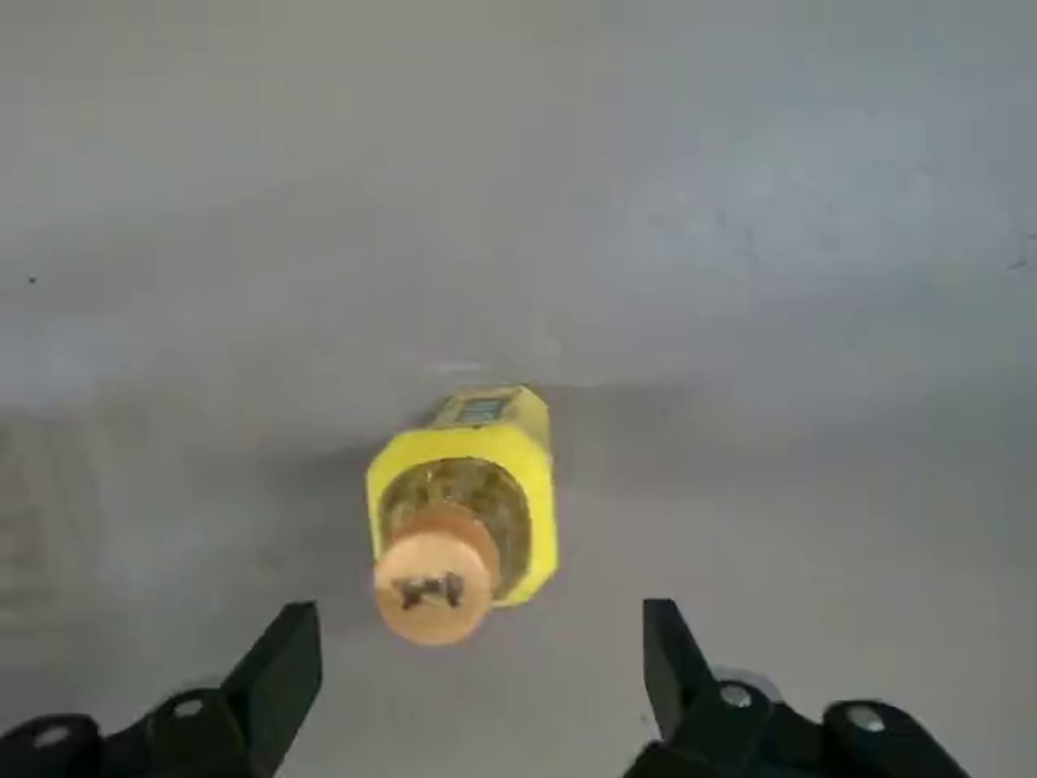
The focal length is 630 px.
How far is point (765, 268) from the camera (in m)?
0.352
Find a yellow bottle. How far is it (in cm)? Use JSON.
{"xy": [459, 487], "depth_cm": 18.2}
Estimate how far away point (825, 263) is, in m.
0.350
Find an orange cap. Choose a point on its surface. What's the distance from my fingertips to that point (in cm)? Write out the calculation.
Where the fingertips would meet: at (486, 611), depth ≈ 15.6 cm
Orange cap: at (438, 571), depth ≈ 15.1 cm
Ahead = object depth - fingertip depth = 15.1 - 15.6 = -0.5 cm
Right of the fingertips ≈ -1.1 cm
Down from the fingertips ≈ -1.1 cm
Total distance = sqrt(ahead^2 + right^2 + down^2) = sqrt((-0.5)^2 + (-1.1)^2 + (-1.1)^2) = 1.6 cm
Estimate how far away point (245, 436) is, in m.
0.375
